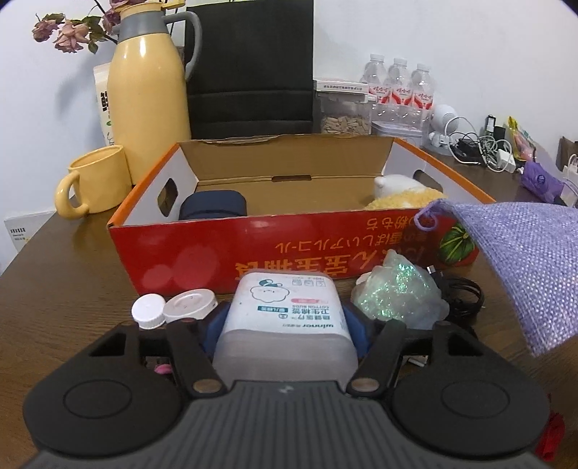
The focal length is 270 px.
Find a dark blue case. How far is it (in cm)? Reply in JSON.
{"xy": [213, 209], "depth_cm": 25.4}
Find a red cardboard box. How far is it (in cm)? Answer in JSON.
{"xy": [289, 252], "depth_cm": 18.7}
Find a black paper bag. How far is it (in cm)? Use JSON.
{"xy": [249, 72], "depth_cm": 44.4}
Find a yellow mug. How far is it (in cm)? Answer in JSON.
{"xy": [94, 180], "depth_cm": 29.9}
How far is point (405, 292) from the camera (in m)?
0.14
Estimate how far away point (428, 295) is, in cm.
13.5
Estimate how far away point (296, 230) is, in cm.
17.6
